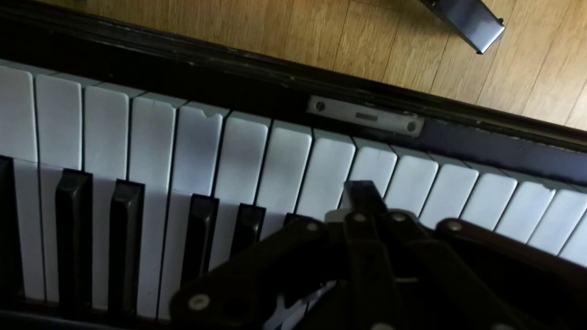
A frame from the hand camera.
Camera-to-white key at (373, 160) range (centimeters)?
18.2
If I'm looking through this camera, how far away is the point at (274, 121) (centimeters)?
19.0
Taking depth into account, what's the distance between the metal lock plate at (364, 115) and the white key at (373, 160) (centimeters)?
2.9
